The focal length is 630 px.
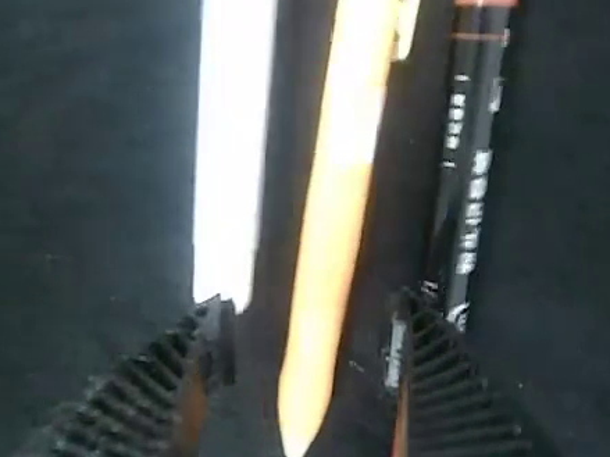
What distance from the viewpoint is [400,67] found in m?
0.12

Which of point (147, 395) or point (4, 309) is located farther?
point (4, 309)

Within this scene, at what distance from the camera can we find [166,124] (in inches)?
4.91

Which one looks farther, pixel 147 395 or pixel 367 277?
pixel 367 277

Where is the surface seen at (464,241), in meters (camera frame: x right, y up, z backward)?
(0.032, -0.003, -0.128)

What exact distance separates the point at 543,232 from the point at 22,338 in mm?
115

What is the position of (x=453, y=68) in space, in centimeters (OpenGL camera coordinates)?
(2.8, 3.0, -12.0)

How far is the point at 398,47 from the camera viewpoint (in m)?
0.12

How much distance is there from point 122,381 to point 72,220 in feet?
0.14

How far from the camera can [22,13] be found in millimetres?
119

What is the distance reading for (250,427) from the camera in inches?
5.77

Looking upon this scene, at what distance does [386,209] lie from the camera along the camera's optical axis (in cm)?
12.9

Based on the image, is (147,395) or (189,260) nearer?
(147,395)

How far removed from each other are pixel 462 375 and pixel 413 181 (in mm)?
42

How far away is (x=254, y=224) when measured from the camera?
0.428 feet

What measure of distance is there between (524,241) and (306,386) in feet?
0.18

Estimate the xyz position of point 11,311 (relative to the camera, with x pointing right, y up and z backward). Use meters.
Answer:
(-0.065, -0.018, -0.138)

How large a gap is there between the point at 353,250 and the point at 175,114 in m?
0.04

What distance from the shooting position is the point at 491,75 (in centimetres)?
11.9

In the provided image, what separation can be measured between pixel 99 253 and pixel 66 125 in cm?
2.8

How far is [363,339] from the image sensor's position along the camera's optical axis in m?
0.14
